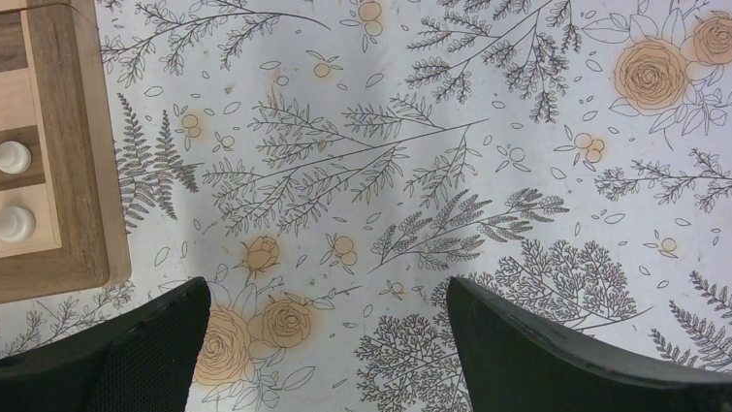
Robot, how far forward along the gripper's pointing direction is the white pawn at [9, 154] from your fingertips?
7.7 cm
Robot, how far forward along the gripper's pointing direction is the square wooden chessboard at [9, 65] from your fingertips?
11.9 cm
Robot, how far forward along the gripper's pointing direction is the white floral-print cloth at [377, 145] from your fingertips?
10.4 cm
How much left-right adjustment before the fingers are lined up with the white floral-print cloth?
right: 2.6 cm
How far should the hand move laterally to line up with the square wooden chessboard at [9, 65]?
left: 16.2 cm
how far sideways is the white pawn at [9, 154] from the tool tip
left: 15.5 cm
